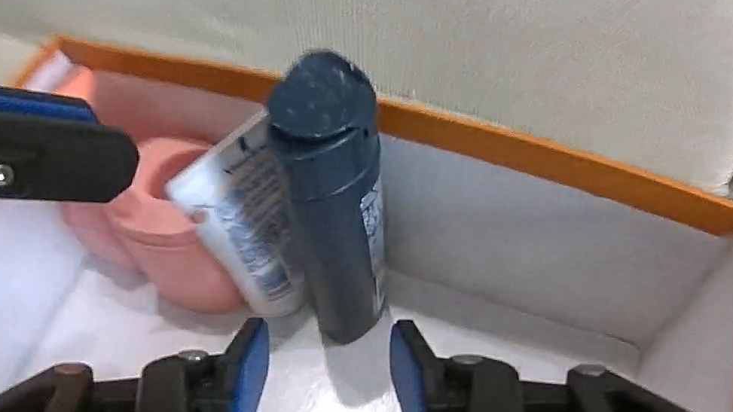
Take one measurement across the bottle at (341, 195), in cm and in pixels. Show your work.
Physical span ≈ 3.1 cm
Edge pixels: (288, 200), (381, 192)
Apparent span = √((381 - 288)² + (200 - 192)²) = 93 px
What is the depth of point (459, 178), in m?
0.194
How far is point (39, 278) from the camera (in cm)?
27.3
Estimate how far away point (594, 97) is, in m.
0.309
